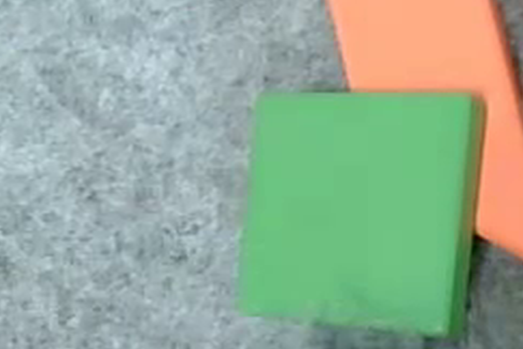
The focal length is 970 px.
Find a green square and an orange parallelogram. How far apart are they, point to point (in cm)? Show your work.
Green square: at (364, 179), depth ~ 14.4 cm
Orange parallelogram: at (416, 20), depth ~ 15.4 cm
Gap in the image plane ~ 2.8 cm
Depth gap = 15.4 - 14.4 = 1.0 cm
Straight-line distance = sqrt(gap in the image plane**2 + depth gap**2) = sqrt(2.8**2 + 1.0**2) = 3.0 cm
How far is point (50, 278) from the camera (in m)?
0.164
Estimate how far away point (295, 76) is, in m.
0.162
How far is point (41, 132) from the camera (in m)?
0.171
